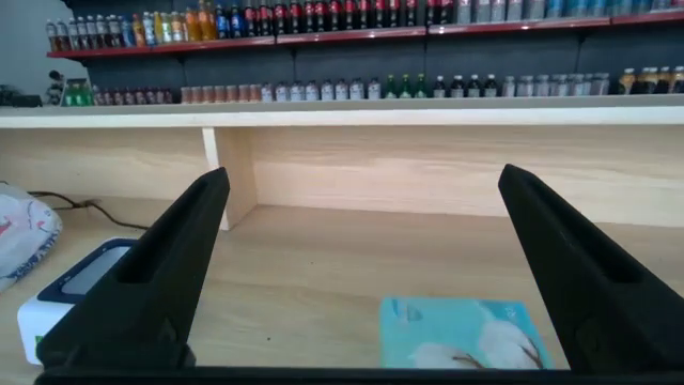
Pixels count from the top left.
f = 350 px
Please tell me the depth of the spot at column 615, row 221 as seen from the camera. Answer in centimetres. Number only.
49.2
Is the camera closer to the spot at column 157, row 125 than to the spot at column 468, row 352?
No
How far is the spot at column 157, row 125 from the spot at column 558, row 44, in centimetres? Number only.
191.5
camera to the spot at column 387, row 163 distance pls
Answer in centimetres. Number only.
52.6
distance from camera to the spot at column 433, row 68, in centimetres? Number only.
190.2
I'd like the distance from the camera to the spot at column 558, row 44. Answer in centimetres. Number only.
172.1
